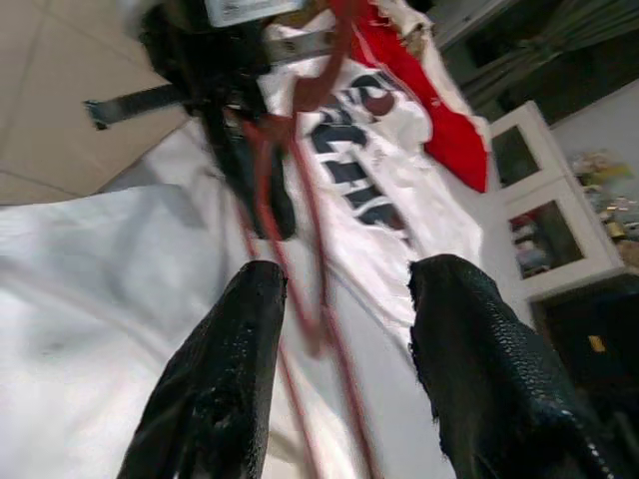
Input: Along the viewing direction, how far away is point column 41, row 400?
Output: About 15.0 centimeters.
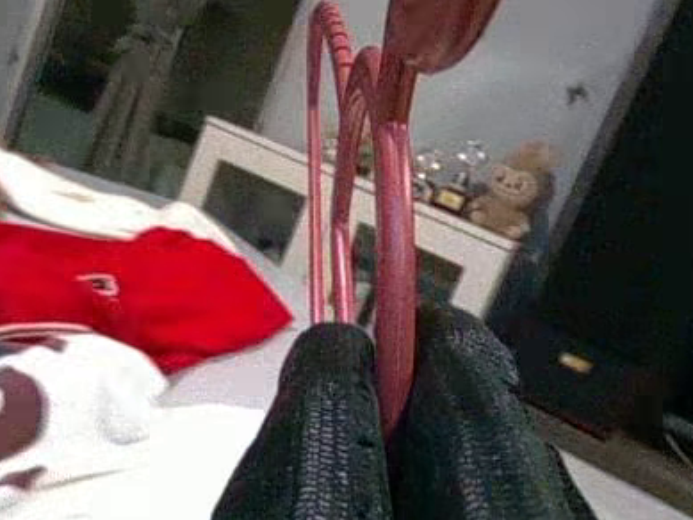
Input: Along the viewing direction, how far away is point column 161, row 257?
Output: About 82.5 centimeters.
